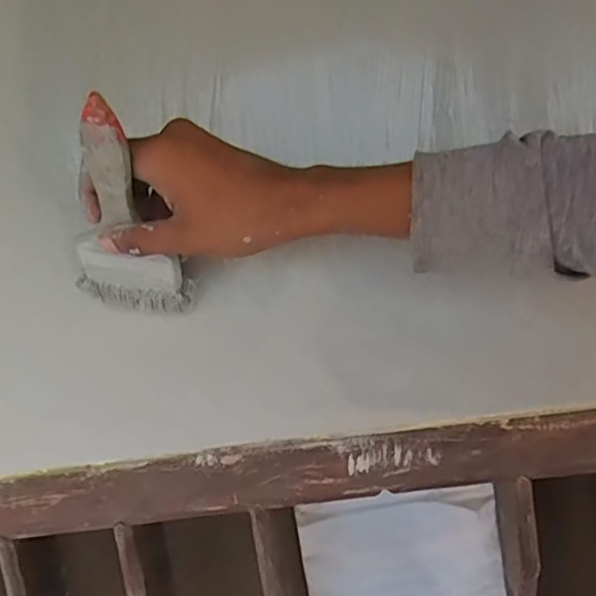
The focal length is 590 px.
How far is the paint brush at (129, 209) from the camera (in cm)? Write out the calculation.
Edges: (98, 92), (98, 299)
Actual size parallel to the image plane ≈ 13.5 cm
Size in pixels = 299 − 92 = 207 px
Depth = focal length × actual size / size in pixels = 590 × 13.5 / 207 = 38.5 cm
